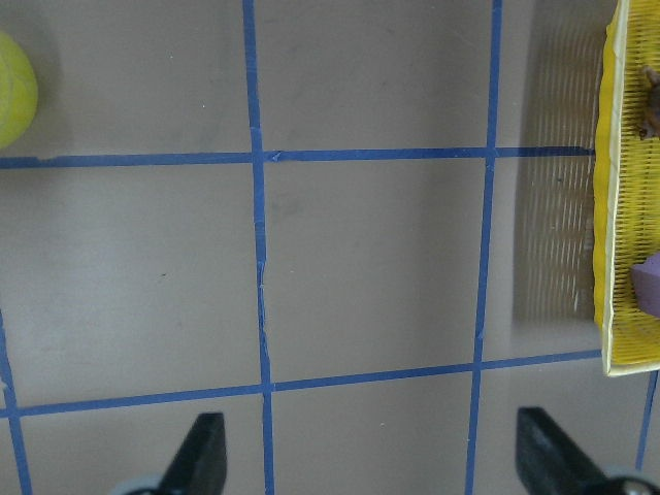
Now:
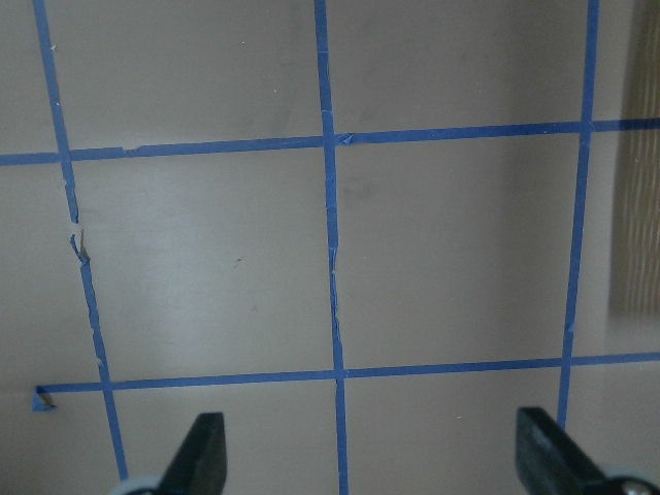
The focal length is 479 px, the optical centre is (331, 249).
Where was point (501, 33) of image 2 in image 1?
[417, 64]
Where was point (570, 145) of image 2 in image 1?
[477, 169]
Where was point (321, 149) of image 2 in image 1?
[249, 164]
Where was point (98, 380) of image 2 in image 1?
[3, 406]
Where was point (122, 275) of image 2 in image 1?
[33, 292]
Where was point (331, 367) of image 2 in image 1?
[258, 381]
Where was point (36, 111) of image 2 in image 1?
out of view
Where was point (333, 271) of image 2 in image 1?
[260, 285]
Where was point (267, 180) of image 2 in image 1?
[194, 195]
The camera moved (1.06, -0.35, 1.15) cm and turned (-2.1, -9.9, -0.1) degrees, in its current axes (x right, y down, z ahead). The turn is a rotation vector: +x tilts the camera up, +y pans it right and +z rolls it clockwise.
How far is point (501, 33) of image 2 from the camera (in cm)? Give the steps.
Match in image 1: (417, 64)
Lens distortion: small
Corrected for the turn = (417, 64) rotated by (2.1, 9.9, 0.1) degrees = (509, 34)
Parallax in x = 509 - 501 = 8 px, too small to triangulate
Depth by eye ~ 41.2 cm
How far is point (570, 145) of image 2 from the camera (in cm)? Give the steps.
Match in image 1: (477, 169)
Lens distortion: small
Corrected for the turn = (477, 169) rotated by (2.1, 9.9, 0.1) degrees = (575, 145)
Parallax in x = 575 - 570 = 5 px, too small to triangulate
Depth by eye ~ 43.8 cm
